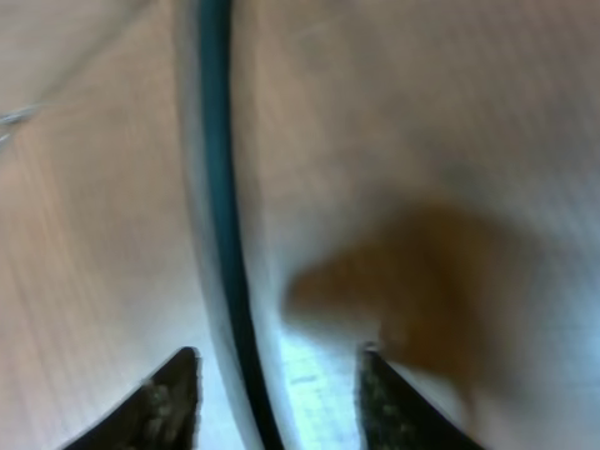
For the point at column 189, row 25 versus the point at column 538, row 291, closer to the camera is the point at column 538, row 291.
The point at column 46, row 200 sits 15 cm from the camera.
Taking depth into account, the point at column 189, row 25 and the point at column 580, row 129 are 10 cm apart.
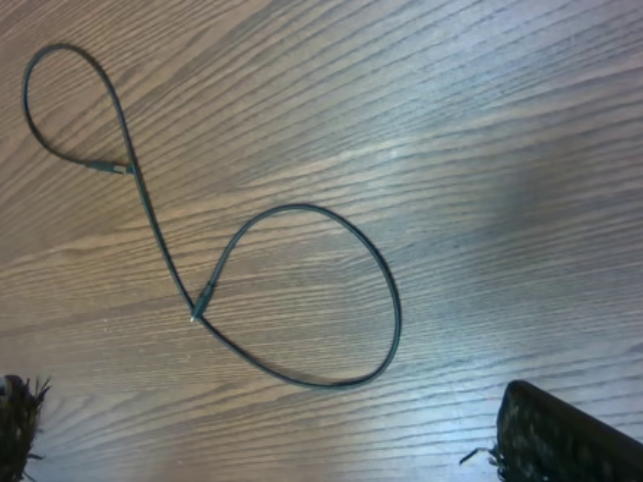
For the point at column 395, row 334 versus the point at column 583, row 422, closer to the camera is the point at column 583, row 422.
The point at column 348, row 472 sits 40 cm from the camera.
Taking depth into account, the point at column 583, row 422 and the point at column 166, row 42 are 37 cm apart.
